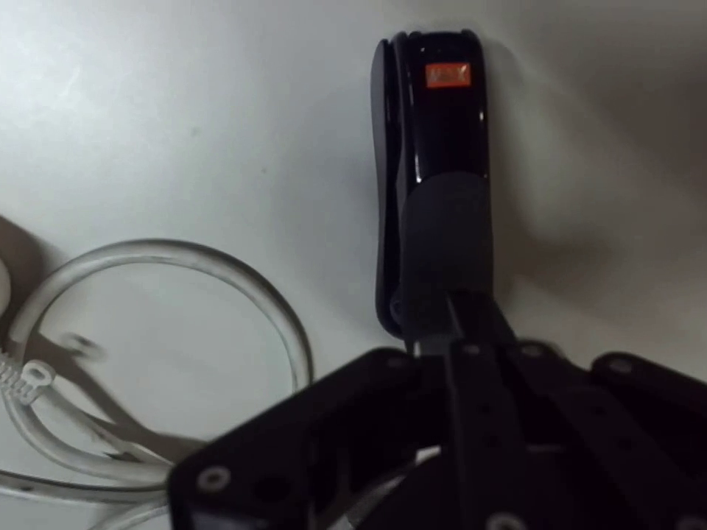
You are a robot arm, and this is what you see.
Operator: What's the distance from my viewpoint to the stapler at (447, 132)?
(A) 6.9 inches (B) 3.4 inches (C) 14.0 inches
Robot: A
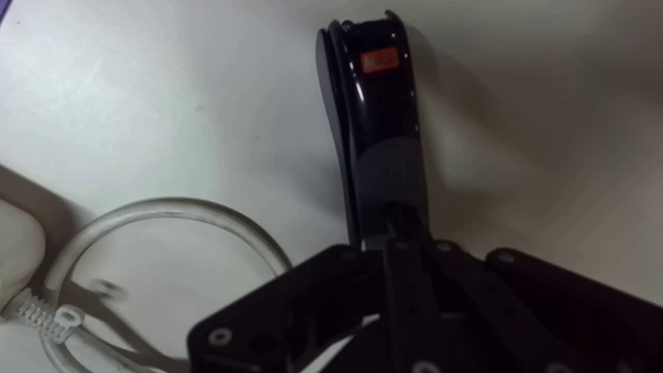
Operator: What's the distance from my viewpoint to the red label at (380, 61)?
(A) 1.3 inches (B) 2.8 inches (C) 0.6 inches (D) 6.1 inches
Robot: D
